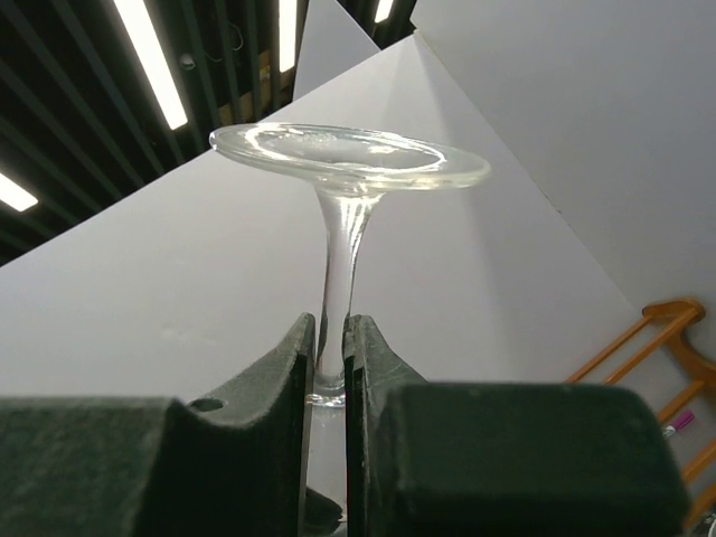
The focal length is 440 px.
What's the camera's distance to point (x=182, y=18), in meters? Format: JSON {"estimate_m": 1.949}
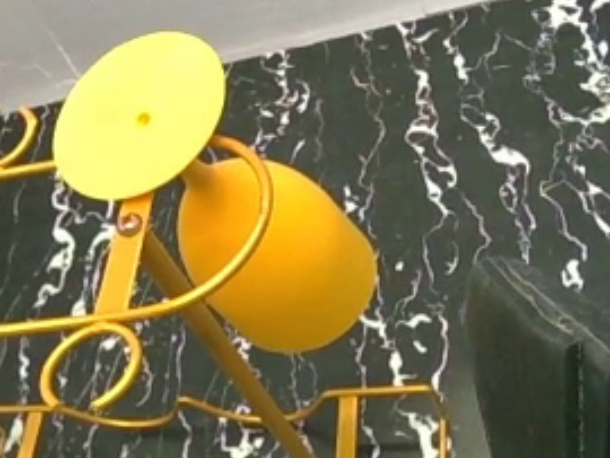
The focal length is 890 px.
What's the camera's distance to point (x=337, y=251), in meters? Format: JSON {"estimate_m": 0.418}
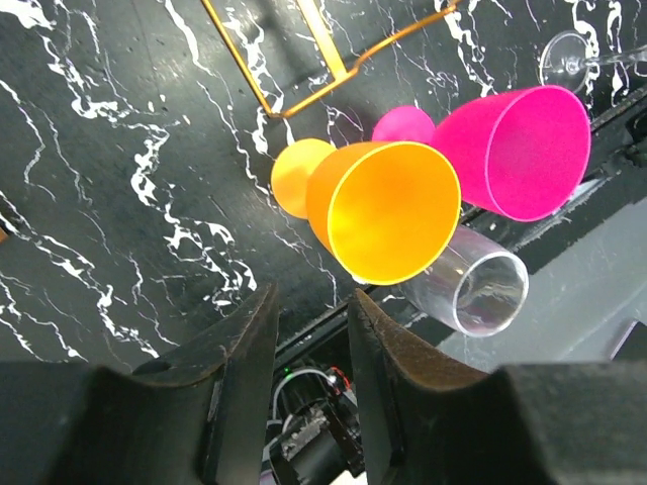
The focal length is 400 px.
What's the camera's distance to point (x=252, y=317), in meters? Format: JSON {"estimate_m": 0.110}
